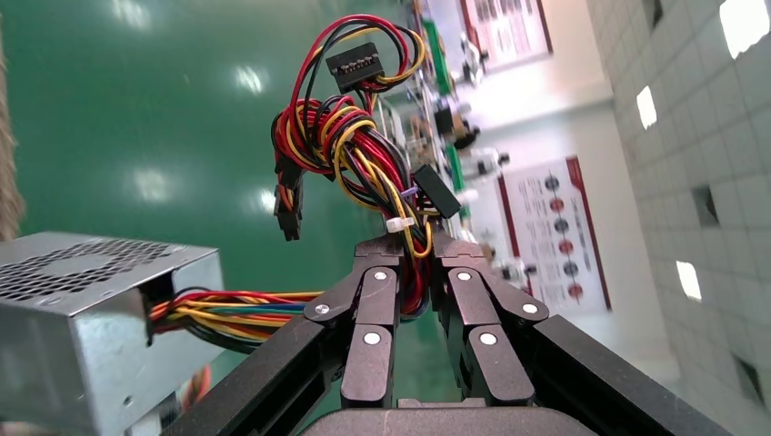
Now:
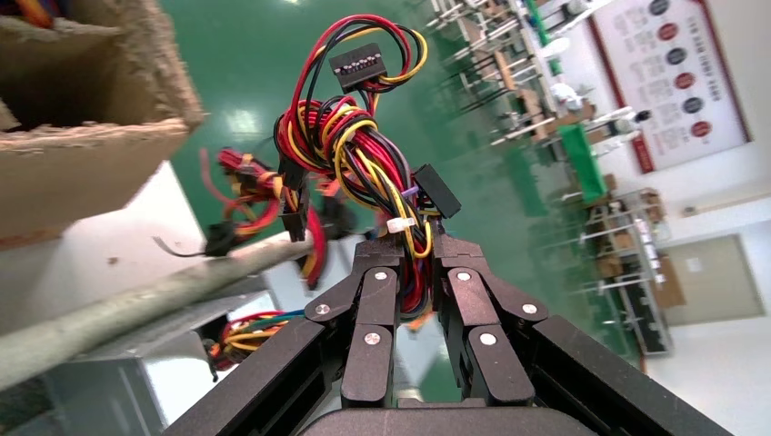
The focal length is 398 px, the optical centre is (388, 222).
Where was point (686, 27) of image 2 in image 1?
[570, 205]
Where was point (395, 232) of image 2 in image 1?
on the gripper
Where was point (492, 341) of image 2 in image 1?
on the gripper
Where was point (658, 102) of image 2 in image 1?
[545, 259]
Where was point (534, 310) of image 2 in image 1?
on the gripper
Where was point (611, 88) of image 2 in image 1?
[510, 238]
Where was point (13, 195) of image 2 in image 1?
out of view
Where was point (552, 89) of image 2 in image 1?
[457, 231]
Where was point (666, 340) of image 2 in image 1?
out of view
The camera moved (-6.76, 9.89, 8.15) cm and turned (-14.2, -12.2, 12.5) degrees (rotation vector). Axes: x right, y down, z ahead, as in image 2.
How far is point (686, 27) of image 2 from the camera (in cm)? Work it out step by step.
Match in image 1: (570, 205)
Lens distortion: small
With the camera's turn undone = (570, 205) rotated by (14.2, 12.2, -12.5) degrees = (679, 35)
Shift in y = 35 − 27 = 8 px, too small to triangulate
Estimated depth ≈ 526.0 cm
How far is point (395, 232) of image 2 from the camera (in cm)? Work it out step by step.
Match in image 1: it moves with the camera, so can't triangulate
Estimated depth ≈ 13.9 cm
